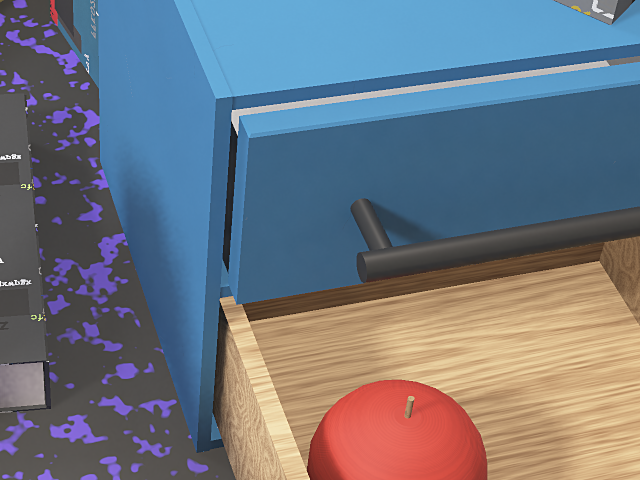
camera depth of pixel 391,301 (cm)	71.1
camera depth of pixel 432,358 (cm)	68.8
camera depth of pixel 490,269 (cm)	72.2
